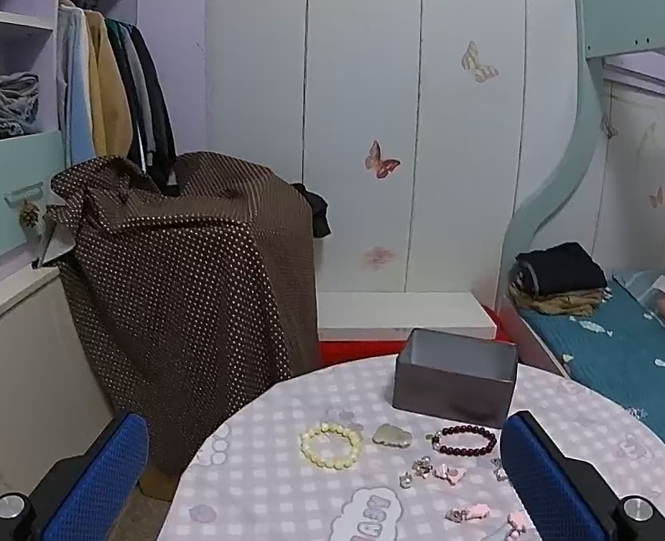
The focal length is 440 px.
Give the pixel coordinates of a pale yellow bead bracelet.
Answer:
(329, 447)

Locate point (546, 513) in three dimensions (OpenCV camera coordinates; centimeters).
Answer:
(4.9, 5.5, 8.1)

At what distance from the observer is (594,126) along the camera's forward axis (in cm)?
141.1

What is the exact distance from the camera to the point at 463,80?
141.1cm

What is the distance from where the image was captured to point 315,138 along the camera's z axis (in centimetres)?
149.2

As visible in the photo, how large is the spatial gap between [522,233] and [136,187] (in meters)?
1.34

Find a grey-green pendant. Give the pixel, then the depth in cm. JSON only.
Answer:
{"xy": [393, 436], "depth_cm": 45.8}

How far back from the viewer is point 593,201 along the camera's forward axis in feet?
5.01

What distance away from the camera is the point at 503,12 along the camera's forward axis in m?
1.31

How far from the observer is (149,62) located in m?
1.22

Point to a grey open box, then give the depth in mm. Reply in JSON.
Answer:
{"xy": [456, 381], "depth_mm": 473}

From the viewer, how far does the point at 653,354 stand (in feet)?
3.59

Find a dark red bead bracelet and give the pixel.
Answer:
[464, 441]

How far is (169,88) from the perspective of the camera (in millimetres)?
1351

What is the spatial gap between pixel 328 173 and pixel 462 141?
1.628ft

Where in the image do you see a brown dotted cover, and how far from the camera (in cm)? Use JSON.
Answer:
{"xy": [188, 289], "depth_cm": 85.9}

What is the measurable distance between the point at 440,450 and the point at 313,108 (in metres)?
1.28

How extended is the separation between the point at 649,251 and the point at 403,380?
170.6cm

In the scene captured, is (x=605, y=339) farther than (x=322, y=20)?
No

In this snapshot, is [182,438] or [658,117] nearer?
[182,438]

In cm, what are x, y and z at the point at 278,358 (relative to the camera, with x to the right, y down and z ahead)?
(-11.0, 17.8, 87.7)

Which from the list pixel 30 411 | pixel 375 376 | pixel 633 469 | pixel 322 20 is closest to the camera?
pixel 633 469
